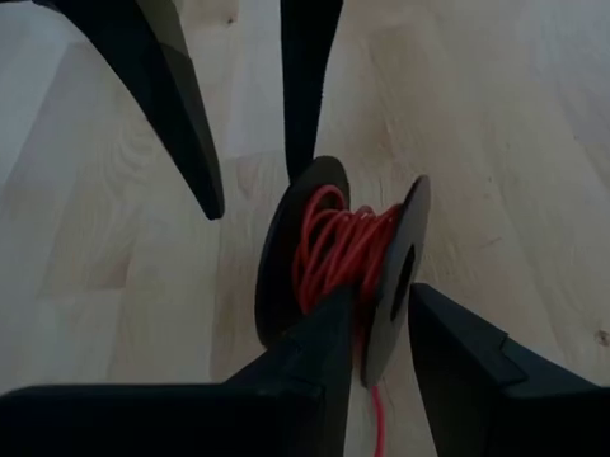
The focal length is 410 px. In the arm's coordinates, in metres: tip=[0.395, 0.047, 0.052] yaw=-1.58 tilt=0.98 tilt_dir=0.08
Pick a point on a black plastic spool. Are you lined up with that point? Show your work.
Black plastic spool: pixel (278, 312)
Spot straight below the gripper: (380, 300)
Offset right in the image ≈ -0.027 m
Offset up in the image ≈ -0.002 m
Image right, in the arm's axes = (cos(yaw), sin(yaw)) = (cos(-1.58), sin(-1.58)) = (-0.009, -1.000)
Image up, in the arm's axes = (-sin(yaw), cos(yaw)) = (1.000, -0.009)
Move = offset right × image right + offset up × image up = -0.027 × (-0.009, -1.000) + (-0.002) × (1.000, -0.009) = (-0.002, 0.027) m
Goal = tip + move = (0.395, 0.047) + (-0.002, 0.027) = (0.393, 0.074) m
Length of the move = √((-0.002)² + 0.027²) = 0.027 m
Lined up (within 0.02 m)? 0.027 ≥ 0.02, so no
